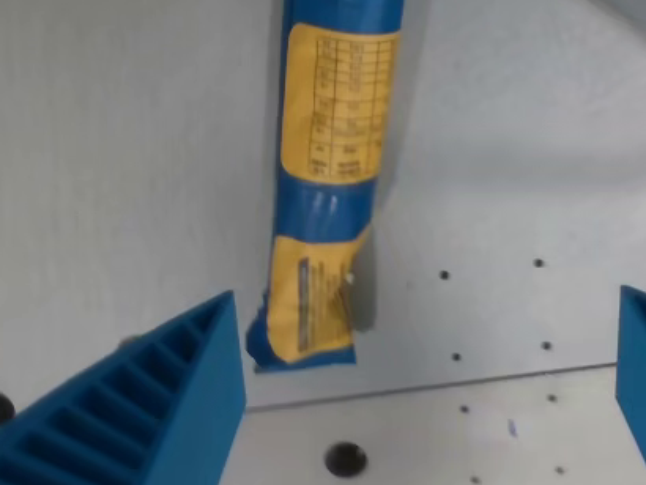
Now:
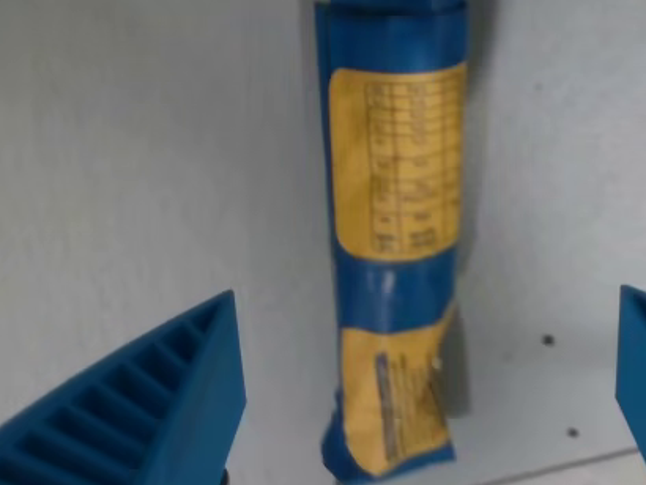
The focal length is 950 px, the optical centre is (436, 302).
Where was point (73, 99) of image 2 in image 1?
[77, 19]
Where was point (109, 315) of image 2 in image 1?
[81, 205]
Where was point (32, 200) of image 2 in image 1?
[30, 98]
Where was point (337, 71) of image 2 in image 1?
[297, 24]
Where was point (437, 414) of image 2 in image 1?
[344, 319]
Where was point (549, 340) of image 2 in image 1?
[445, 276]
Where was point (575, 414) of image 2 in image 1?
[461, 342]
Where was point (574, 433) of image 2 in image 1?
[457, 358]
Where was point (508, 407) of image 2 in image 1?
[405, 328]
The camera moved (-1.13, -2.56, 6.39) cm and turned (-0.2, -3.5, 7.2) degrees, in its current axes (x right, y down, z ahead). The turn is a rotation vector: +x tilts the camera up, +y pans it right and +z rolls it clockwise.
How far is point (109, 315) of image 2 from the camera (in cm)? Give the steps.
Same point in image 1: (81, 205)
Lens distortion: small
Without the rotation = (81, 205) rotated by (0.2, 3.5, -7.2) degrees = (136, 244)
Parallax in y = 244 − 315 = -71 px
Pixels from centre = 244 − 302 = -58 px
Depth = (focal length × move down − pixels from centre × move ahead) ÷ parallax = (950 × (-2.56) − (-58) × 6.39) ÷ (-71) = (-2432 − (-370.62)) ÷ (-71) = -2061.38 ÷ (-71) = 29.0 cm
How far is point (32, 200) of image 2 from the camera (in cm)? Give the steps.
Same point in image 1: (30, 98)
Lens distortion: small
Without the rotation = (30, 98) rotated by (0.2, 3.5, -7.2) degrees = (75, 147)
Parallax in y = 147 − 200 = -53 px
Pixels from centre = 147 − 302 = -155 px
Depth = (focal length × move down − pixels from centre × move ahead) ÷ parallax = (950 × (-2.56) − (-155) × 6.39) ÷ (-53) = (-2432 − (-990.45)) ÷ (-53) = -1441.55 ÷ (-53) = 27.2 cm
